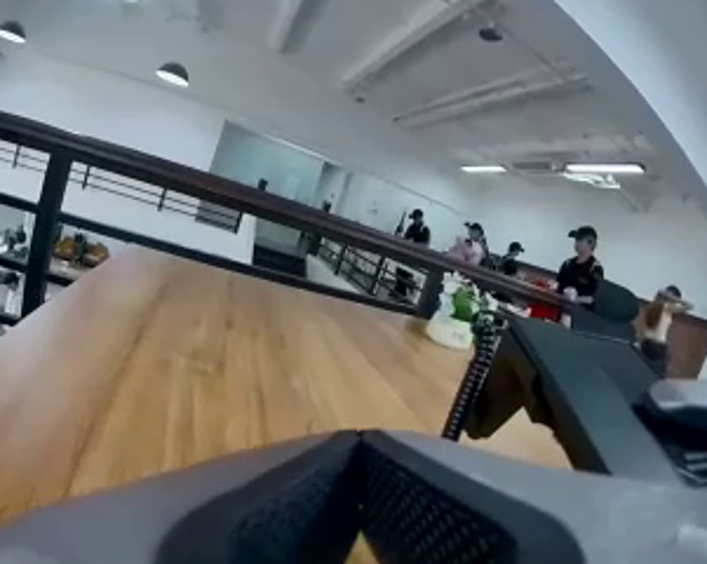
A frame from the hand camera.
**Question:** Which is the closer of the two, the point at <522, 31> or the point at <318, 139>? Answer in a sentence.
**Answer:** In the depth comparison of the point at <522, 31> and the point at <318, 139>, the closer one is the point at <522, 31>.

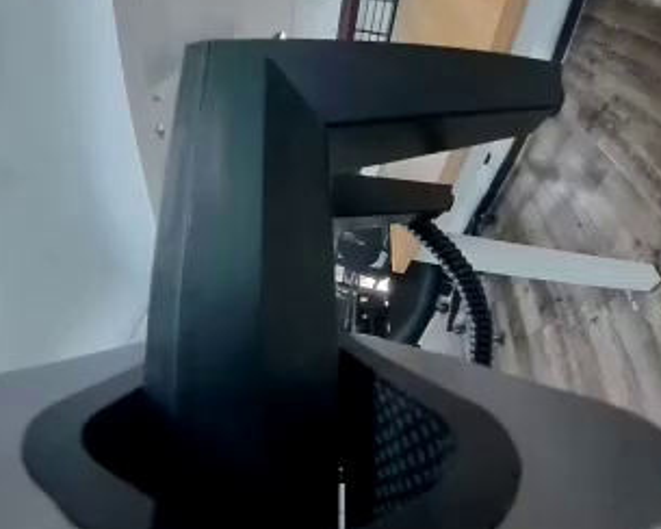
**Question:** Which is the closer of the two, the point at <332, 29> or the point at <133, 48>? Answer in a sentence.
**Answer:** In the depth comparison of the point at <332, 29> and the point at <133, 48>, the closer one is the point at <133, 48>.

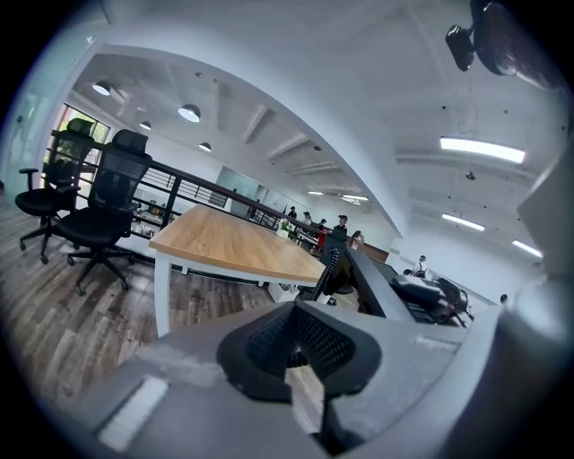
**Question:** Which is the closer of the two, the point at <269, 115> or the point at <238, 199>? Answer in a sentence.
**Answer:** In the depth comparison of the point at <269, 115> and the point at <238, 199>, the closer one is the point at <238, 199>.

